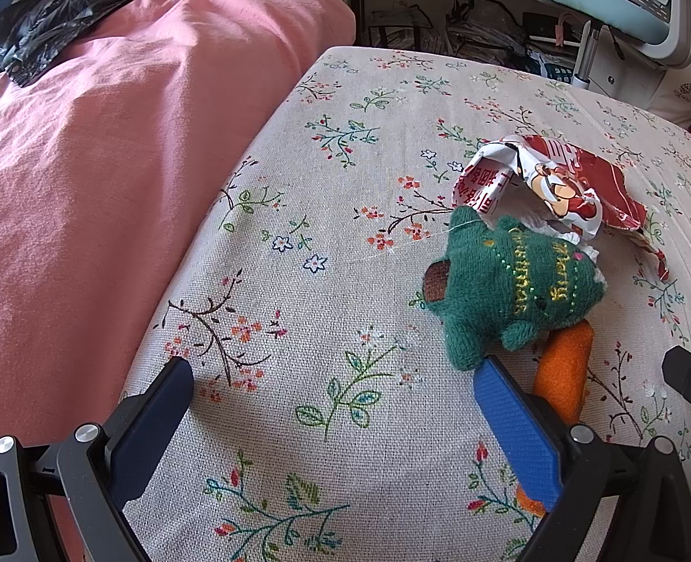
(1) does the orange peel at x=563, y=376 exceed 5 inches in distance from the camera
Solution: No
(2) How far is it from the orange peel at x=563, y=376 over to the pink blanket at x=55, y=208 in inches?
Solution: 8.4 inches
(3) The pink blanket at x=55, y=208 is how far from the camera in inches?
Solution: 4.5 inches
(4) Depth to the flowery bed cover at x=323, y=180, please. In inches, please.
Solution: 6.6 inches
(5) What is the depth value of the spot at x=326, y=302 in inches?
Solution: 5.1 inches
